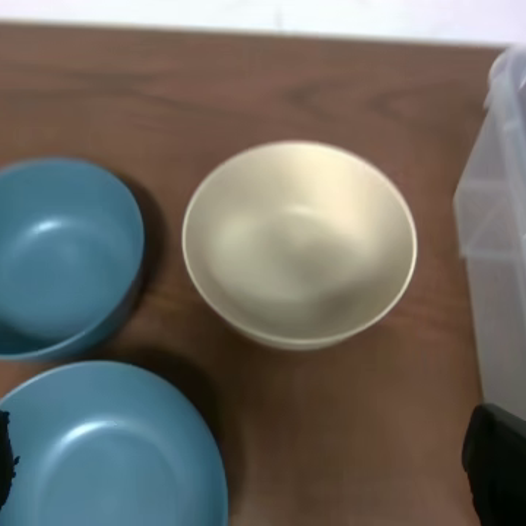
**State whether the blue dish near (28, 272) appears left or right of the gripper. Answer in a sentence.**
The blue dish near (28, 272) is positioned to the gripper's left.

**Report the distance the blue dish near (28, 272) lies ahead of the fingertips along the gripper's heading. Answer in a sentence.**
Looking down the gripper's axis, the fingertips are behind the blue dish near (28, 272) by 11.7 inches.

